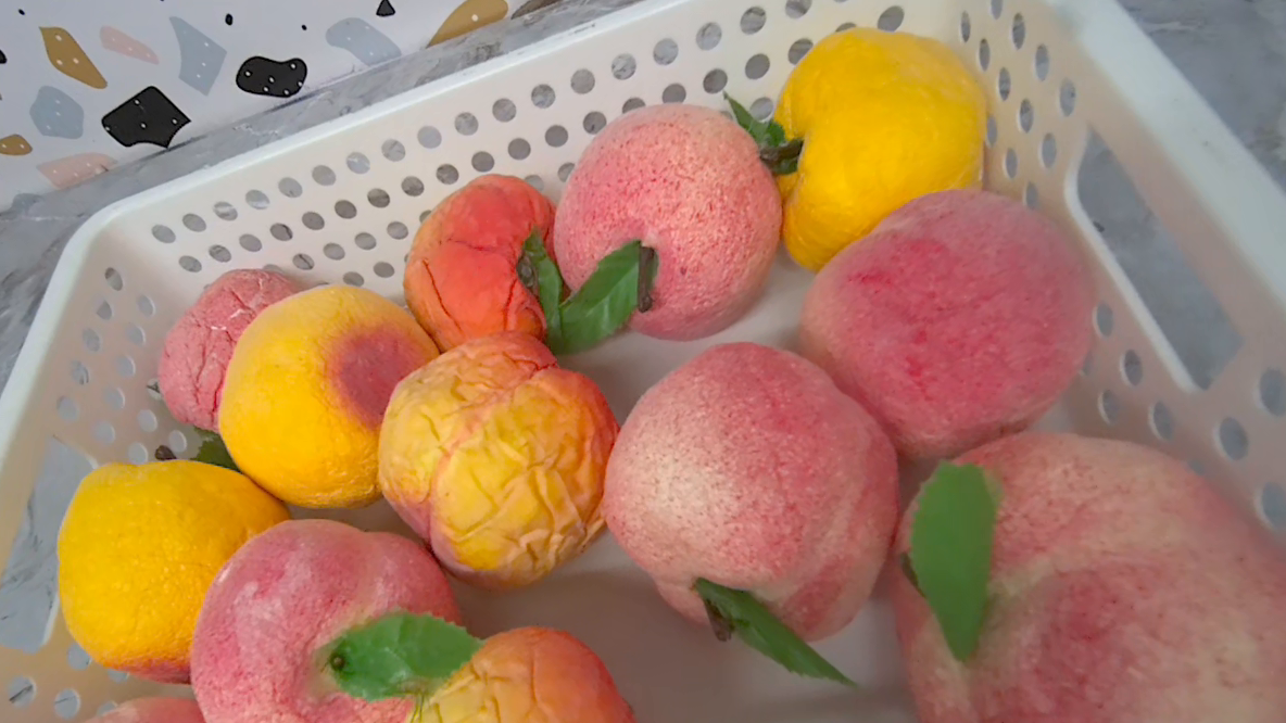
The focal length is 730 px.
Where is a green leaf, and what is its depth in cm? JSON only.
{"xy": [959, 505], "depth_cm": 12.8}
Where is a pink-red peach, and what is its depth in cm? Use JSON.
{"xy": [756, 464], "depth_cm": 16.3}
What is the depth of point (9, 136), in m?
0.515
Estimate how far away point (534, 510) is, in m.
0.196
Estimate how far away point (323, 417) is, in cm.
22.7
